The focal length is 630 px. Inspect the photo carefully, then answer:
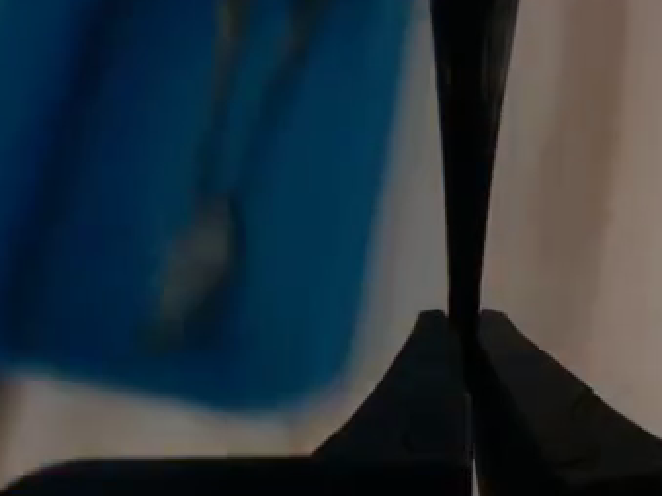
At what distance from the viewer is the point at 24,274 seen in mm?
322

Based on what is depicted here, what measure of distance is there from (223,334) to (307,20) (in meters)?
0.155

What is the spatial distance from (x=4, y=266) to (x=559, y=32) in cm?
28.0

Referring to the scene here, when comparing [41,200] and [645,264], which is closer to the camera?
[645,264]

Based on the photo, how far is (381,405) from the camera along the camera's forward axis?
0.071 m

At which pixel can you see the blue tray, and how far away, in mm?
[161, 135], 319 mm

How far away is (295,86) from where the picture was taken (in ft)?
0.998

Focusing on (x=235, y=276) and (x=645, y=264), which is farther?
(x=235, y=276)

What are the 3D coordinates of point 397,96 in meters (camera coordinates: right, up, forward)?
(0.031, 0.069, 0.287)

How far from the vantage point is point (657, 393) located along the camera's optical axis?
0.734 ft

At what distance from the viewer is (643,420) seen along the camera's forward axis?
223 millimetres

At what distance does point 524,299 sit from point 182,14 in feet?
0.736

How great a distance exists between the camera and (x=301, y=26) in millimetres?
311

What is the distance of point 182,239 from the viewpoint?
0.298 metres

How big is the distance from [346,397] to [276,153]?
116mm

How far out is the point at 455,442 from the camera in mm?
62

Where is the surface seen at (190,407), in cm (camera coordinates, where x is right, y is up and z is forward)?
(-5.9, -6.8, 28.2)

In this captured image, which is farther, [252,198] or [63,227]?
[63,227]
